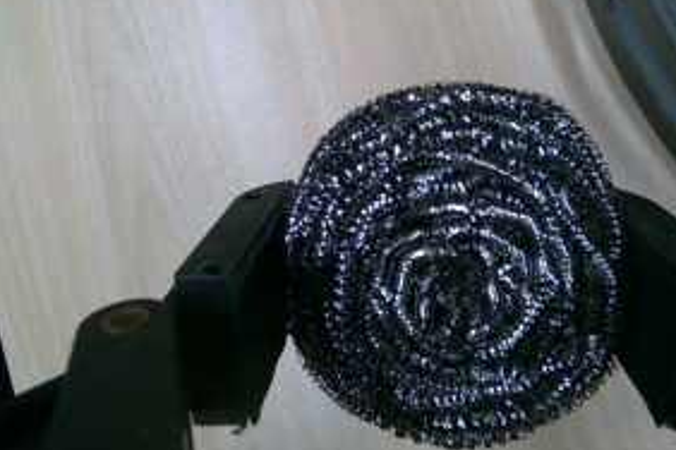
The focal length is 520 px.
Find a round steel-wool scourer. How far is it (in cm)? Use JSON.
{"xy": [454, 233], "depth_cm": 7.8}
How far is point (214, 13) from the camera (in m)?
0.18
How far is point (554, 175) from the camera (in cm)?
7.8
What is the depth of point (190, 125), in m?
0.18
